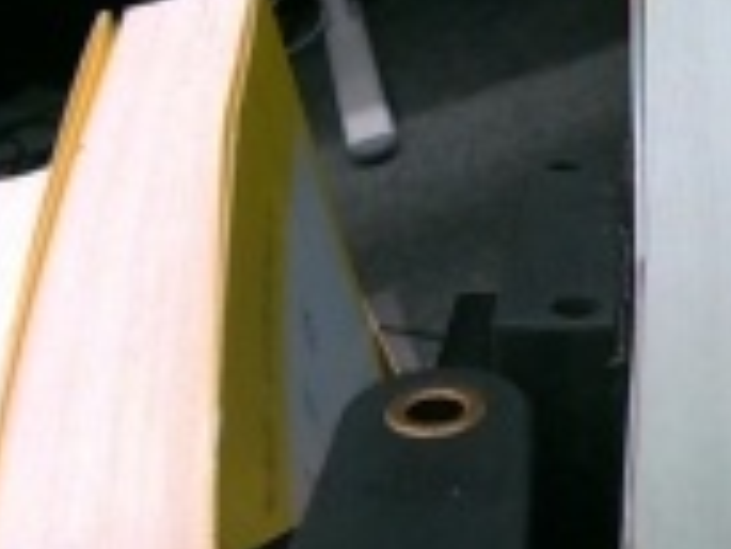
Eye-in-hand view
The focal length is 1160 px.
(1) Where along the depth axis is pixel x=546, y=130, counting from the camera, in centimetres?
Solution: 160.9 centimetres.
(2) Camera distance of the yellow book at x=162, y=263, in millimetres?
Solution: It's 122 millimetres away.
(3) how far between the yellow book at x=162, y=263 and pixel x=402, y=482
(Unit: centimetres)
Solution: About 5.8 centimetres, straight-line.
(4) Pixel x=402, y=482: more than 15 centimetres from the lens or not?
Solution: Nope
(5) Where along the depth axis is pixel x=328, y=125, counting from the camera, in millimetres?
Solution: It's about 1775 millimetres away.
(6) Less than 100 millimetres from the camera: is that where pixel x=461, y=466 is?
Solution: Yep
